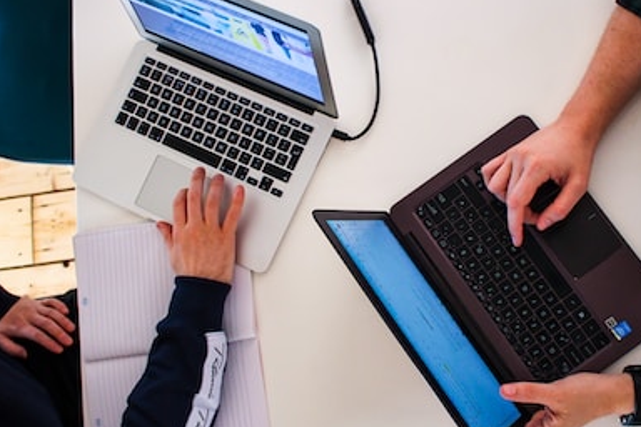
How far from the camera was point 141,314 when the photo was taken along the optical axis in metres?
1.03

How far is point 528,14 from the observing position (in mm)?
1010

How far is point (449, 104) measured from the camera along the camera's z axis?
3.31ft

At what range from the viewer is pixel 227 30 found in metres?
0.92

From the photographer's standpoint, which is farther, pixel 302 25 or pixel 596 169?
pixel 596 169

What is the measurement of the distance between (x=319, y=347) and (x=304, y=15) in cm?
49

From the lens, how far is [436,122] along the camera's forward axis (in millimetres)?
1008

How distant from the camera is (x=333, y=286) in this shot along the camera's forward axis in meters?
0.99

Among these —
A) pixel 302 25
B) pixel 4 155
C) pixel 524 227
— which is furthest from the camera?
pixel 4 155

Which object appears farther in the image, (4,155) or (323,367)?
(4,155)

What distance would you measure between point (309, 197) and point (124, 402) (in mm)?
385

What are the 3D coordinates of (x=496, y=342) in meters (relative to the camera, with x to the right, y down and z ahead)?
(0.23, 0.17, 0.91)

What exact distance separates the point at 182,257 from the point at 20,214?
1.11 meters

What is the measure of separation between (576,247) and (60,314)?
0.82 metres

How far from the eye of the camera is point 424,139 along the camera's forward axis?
3.30 feet

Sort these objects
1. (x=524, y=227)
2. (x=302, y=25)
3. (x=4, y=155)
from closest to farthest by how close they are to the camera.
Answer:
(x=302, y=25)
(x=524, y=227)
(x=4, y=155)

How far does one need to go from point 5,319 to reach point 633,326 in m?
0.96

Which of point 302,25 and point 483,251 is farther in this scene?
point 483,251

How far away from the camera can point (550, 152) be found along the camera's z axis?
917 millimetres

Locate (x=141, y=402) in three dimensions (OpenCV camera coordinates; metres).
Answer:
(-0.23, 0.25, 0.94)

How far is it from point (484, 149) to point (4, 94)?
90 cm

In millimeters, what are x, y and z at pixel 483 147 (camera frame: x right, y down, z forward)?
(225, -91, 972)

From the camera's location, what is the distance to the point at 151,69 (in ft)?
3.59
